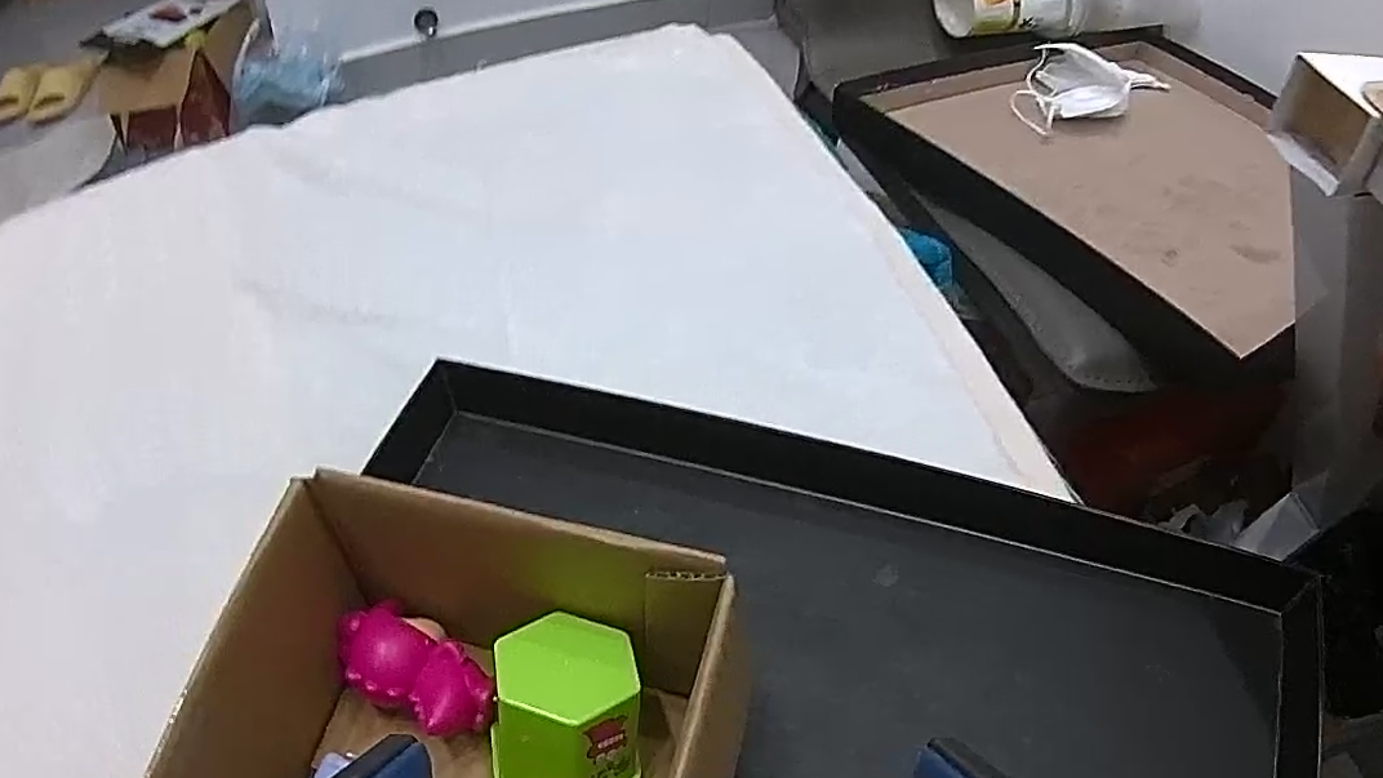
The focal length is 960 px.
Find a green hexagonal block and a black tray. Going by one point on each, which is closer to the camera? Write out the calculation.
Green hexagonal block: pixel (565, 742), depth: about 30.4 cm
Black tray: pixel (910, 603), depth: about 39.1 cm
Comparison: 30.4 < 39.1
Closer: green hexagonal block
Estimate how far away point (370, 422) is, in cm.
46.4
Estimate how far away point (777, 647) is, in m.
0.39
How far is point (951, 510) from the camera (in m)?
0.40
